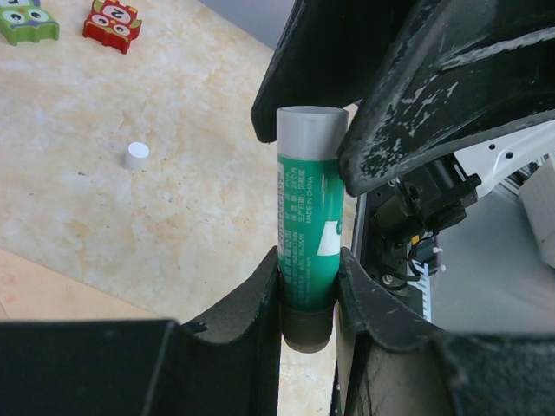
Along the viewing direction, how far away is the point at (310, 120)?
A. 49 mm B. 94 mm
B
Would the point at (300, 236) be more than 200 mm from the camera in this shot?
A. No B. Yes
A
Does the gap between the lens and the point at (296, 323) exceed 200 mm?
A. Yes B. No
B
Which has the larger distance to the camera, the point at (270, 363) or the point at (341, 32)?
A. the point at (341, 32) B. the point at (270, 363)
A
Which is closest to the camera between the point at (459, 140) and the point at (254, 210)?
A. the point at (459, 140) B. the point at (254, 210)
A
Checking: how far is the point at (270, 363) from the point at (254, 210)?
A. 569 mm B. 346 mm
B
